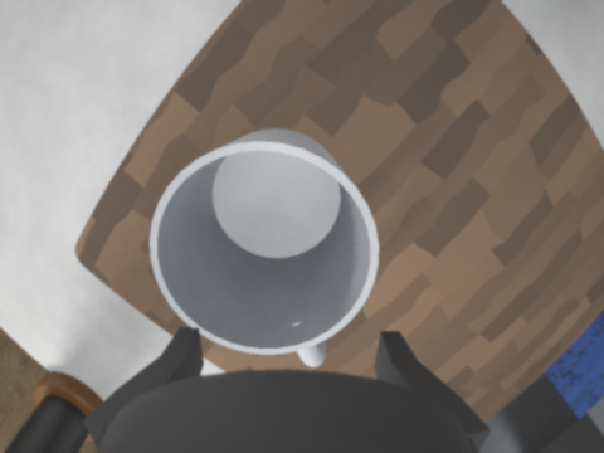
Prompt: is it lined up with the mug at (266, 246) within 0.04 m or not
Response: yes

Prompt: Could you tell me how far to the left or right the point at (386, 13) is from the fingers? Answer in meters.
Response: right by 0.058 m

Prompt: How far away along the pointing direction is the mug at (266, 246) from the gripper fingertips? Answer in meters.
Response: about 0.118 m

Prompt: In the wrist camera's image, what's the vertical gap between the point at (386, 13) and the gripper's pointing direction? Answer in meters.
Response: up by 0.141 m

